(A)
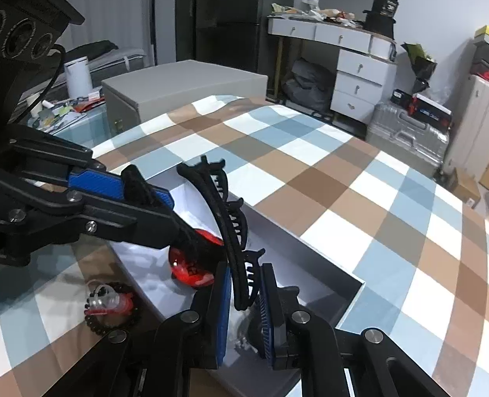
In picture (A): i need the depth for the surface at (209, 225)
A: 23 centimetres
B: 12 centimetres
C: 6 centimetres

A

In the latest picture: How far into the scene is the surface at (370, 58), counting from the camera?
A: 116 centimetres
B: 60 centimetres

A

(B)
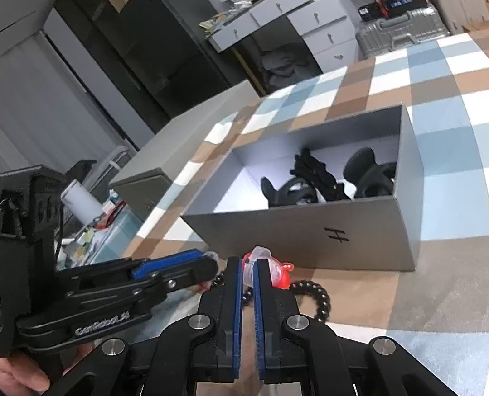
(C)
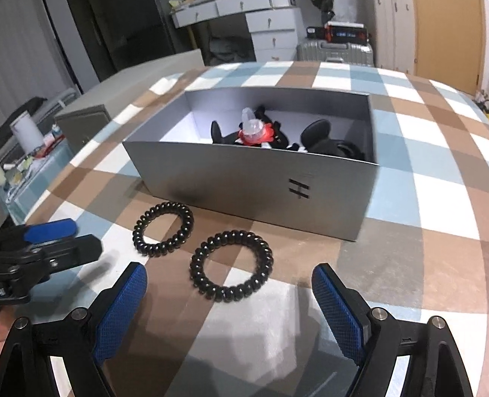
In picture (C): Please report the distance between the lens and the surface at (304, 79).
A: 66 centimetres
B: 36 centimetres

B

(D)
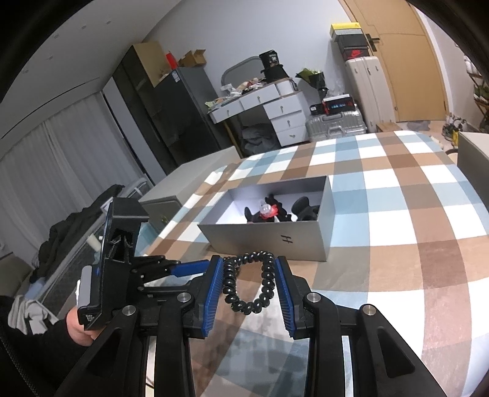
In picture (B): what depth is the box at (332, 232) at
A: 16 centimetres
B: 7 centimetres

A

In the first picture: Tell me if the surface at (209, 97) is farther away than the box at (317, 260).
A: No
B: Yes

B

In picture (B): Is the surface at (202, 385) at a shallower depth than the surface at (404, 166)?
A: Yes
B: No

B

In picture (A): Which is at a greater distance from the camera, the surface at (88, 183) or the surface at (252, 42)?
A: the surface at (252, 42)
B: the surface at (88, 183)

A

